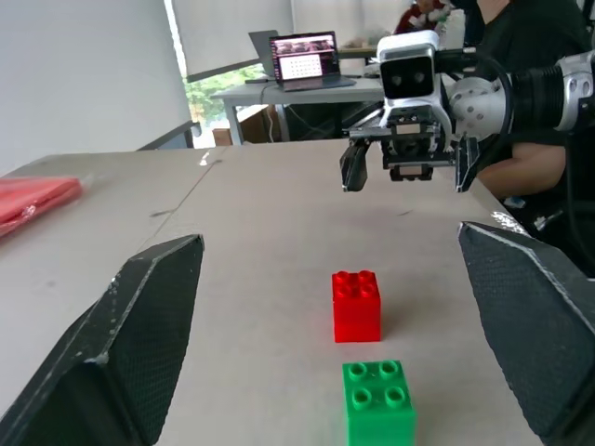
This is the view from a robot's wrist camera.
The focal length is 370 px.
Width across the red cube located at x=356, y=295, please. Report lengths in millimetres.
31 mm
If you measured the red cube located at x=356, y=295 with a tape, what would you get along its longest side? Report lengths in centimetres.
4.5 cm
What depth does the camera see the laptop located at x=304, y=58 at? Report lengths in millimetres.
1370 mm
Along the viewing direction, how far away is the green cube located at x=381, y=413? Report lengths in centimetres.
16.7 cm
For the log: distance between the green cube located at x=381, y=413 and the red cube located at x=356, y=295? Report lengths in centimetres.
8.3 cm
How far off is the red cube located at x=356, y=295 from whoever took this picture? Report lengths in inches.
9.4 in
